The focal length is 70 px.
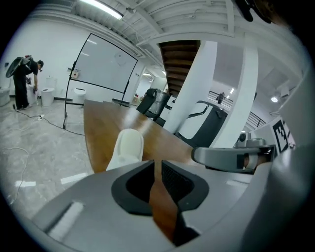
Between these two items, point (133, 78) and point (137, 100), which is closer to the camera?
point (133, 78)

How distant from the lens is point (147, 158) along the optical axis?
10.73 inches

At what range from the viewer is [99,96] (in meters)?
2.40

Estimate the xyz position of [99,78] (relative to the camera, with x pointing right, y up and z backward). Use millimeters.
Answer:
(-1166, 938, -1101)

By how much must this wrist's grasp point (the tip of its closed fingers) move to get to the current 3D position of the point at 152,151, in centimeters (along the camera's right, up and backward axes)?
(-3.0, -6.8, -21.2)

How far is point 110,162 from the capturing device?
0.16 m

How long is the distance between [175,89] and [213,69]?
1.84m

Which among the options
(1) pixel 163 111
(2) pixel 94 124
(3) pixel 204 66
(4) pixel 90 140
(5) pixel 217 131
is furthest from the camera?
(1) pixel 163 111

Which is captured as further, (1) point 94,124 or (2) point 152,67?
(2) point 152,67

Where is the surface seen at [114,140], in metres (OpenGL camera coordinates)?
(-0.175, -0.064, -0.277)

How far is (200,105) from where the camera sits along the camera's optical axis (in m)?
1.35

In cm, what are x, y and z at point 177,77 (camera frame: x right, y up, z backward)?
(74.2, 180.6, -245.8)

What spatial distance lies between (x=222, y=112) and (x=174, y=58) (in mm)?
2366

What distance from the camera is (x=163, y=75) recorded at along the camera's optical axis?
4.17 m

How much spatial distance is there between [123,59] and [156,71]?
3243mm

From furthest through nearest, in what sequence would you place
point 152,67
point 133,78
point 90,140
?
point 152,67, point 133,78, point 90,140

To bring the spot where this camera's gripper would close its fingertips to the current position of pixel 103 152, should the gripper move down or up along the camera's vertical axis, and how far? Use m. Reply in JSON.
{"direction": "down", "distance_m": 0.035}

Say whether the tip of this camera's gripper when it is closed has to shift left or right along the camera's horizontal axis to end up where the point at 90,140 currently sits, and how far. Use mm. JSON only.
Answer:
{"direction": "left", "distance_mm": 248}

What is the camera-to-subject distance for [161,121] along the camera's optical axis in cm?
220.7

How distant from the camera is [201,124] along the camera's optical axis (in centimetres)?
125.9

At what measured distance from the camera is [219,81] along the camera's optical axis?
136.66 inches

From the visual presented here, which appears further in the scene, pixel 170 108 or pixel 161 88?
pixel 161 88

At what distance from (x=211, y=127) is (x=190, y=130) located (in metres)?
0.40

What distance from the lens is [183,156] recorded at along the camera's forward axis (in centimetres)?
38.7

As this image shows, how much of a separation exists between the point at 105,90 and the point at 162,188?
3.50 m

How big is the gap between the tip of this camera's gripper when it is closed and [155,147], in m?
0.26

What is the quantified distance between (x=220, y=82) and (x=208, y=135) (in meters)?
4.84
